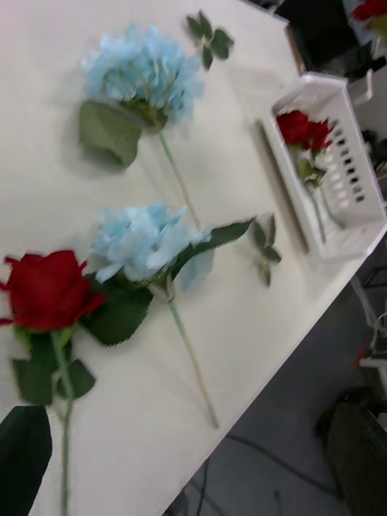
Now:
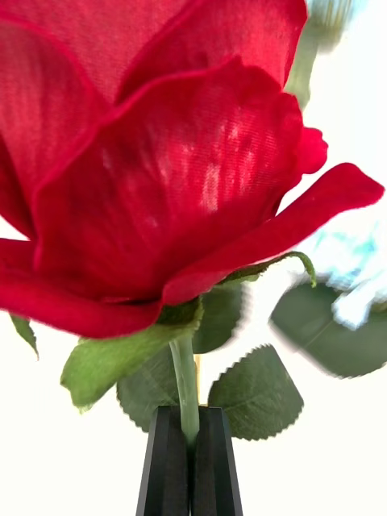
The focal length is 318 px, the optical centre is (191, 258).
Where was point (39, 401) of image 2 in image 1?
out of view
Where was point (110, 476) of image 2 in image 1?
out of view
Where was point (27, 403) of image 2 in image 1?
out of view
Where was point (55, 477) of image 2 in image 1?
out of view
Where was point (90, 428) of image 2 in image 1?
out of view
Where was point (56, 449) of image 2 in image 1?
out of view
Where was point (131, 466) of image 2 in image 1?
out of view
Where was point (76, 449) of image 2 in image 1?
out of view
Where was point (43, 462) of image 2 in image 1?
out of view
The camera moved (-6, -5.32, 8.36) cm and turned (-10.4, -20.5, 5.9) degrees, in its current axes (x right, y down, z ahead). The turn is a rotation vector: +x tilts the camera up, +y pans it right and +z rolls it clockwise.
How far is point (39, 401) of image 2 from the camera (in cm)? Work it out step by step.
Same point in image 1: out of view, so can't triangulate
Estimated depth: about 19.7 cm
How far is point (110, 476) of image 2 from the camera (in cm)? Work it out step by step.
Same point in image 1: out of view, so can't triangulate
Estimated depth: about 20.8 cm
